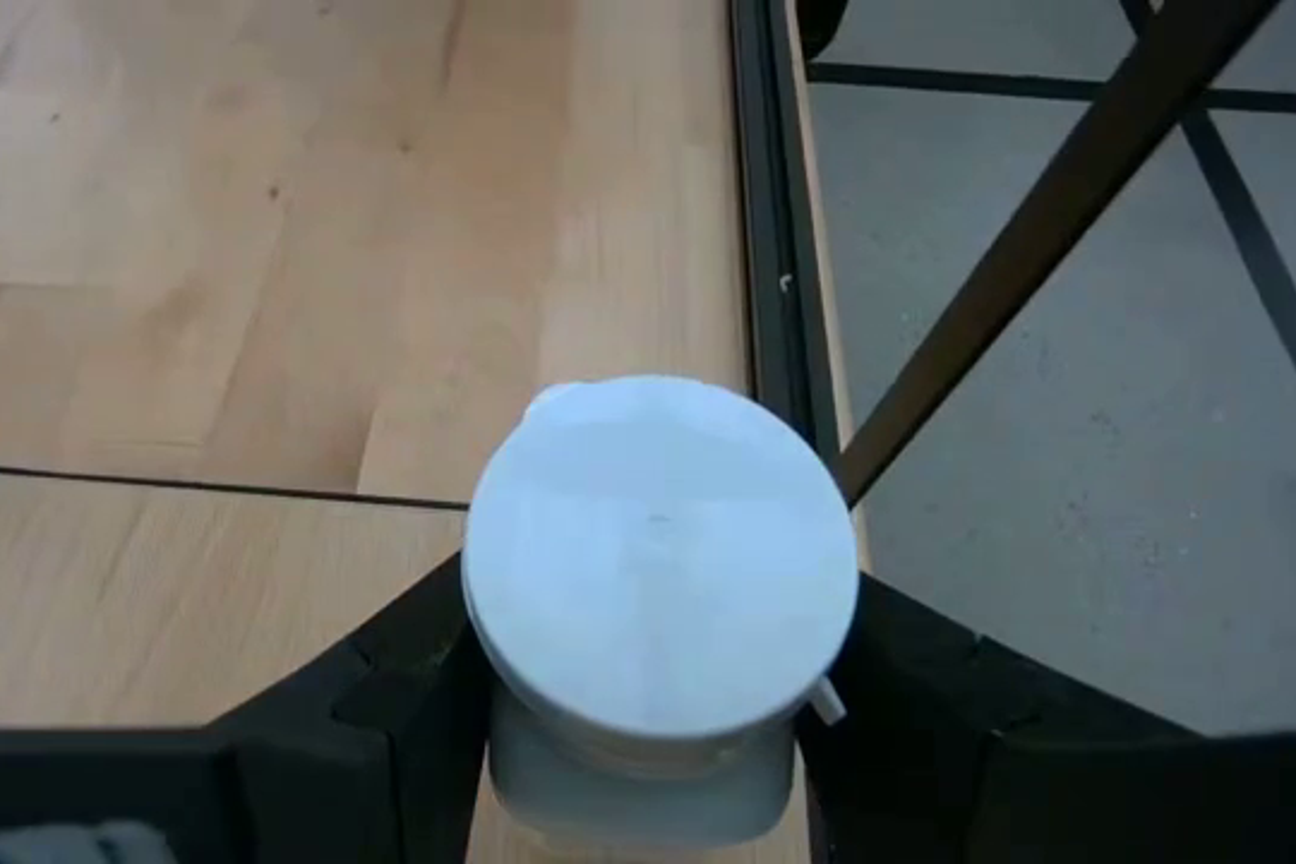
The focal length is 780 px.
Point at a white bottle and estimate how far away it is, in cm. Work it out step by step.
Position in the image: (663, 567)
Edges: (471, 613), (850, 613)
Size in the image = 850 − 471 = 379 px
Actual size ≈ 3.5 cm
Depth = focal length × actual size ÷ size in the image = 780 × 3.5 ÷ 379 = 7.2 cm
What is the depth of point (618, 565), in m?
0.075
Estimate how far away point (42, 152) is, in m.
0.272
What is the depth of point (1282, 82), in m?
1.552
